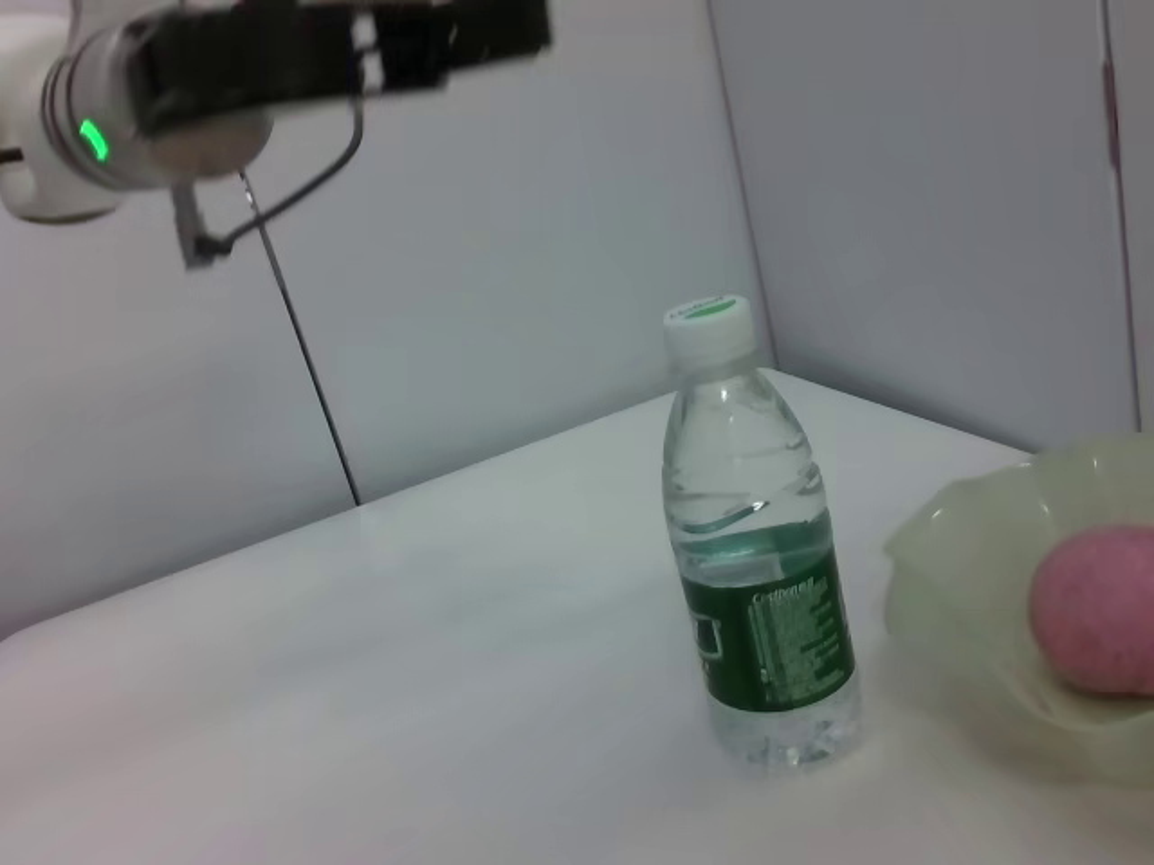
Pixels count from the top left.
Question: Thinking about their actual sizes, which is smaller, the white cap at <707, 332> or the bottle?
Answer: the white cap

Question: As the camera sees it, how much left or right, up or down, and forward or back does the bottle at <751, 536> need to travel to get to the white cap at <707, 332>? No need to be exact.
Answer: left by 16 mm / up by 70 mm / back by 11 mm

